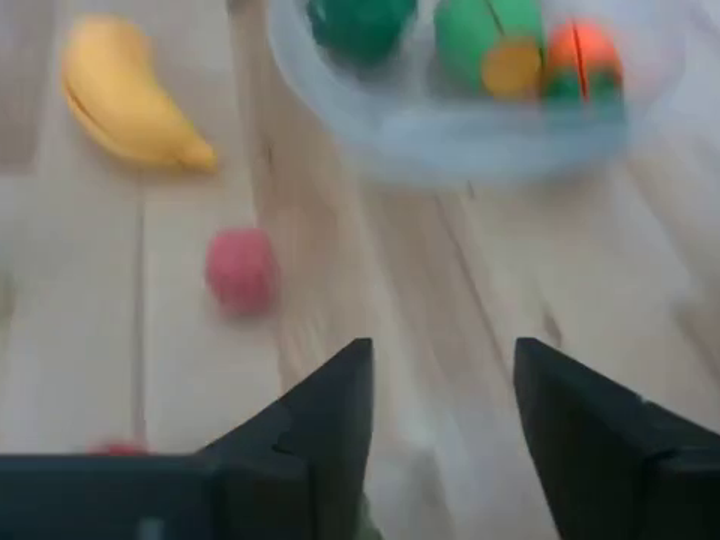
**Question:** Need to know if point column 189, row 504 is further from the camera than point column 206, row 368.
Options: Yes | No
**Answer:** No

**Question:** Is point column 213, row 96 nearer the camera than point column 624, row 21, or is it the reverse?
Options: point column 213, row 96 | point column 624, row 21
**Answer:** point column 213, row 96

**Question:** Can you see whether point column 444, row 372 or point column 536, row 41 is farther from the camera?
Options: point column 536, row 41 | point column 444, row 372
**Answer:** point column 536, row 41

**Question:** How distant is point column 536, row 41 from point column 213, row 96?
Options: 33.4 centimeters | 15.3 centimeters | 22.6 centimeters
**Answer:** 15.3 centimeters

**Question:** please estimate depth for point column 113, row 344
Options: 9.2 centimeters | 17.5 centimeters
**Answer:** 17.5 centimeters

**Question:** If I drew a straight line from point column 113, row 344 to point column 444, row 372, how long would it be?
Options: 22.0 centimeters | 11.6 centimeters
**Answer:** 11.6 centimeters

